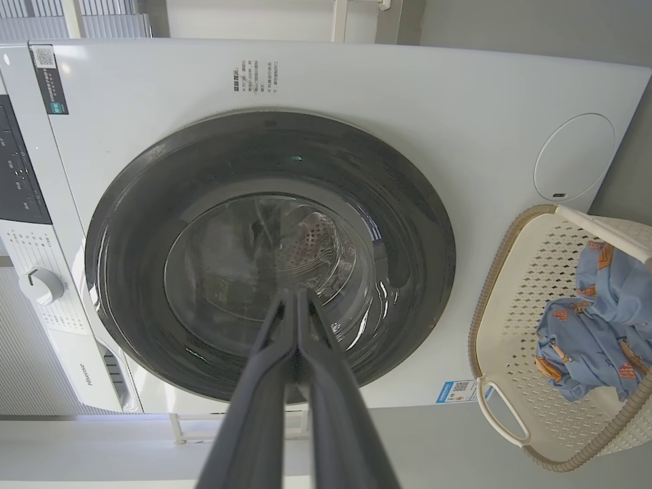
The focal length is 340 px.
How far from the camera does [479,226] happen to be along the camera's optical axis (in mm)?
450

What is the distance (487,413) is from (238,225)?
402 millimetres

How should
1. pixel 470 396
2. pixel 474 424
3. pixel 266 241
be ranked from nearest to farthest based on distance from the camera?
pixel 266 241, pixel 470 396, pixel 474 424

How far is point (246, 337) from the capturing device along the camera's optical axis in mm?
523

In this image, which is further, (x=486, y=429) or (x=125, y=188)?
(x=486, y=429)

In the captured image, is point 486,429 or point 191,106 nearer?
point 191,106

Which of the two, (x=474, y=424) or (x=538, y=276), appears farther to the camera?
(x=474, y=424)

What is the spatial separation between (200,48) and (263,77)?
0.06 meters

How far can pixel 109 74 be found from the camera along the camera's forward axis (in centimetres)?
29.6

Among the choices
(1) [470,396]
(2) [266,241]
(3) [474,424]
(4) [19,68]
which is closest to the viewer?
(4) [19,68]

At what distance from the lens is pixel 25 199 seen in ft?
1.11

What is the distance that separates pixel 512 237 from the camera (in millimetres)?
452

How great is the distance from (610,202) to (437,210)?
25.0 centimetres

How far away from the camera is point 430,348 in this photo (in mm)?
555

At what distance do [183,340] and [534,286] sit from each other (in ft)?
1.63

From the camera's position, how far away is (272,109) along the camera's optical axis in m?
0.34

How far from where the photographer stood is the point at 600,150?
42.1cm

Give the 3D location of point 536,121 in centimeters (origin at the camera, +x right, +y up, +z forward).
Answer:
(23.0, 13.5, 39.0)

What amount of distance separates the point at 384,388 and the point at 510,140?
425 mm

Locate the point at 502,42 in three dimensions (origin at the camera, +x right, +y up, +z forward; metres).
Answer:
(0.322, 0.368, 0.638)

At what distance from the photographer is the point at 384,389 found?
23.38 inches

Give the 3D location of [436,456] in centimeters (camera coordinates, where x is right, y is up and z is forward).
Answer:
(29.2, -56.2, 91.8)

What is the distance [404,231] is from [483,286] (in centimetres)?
18.8
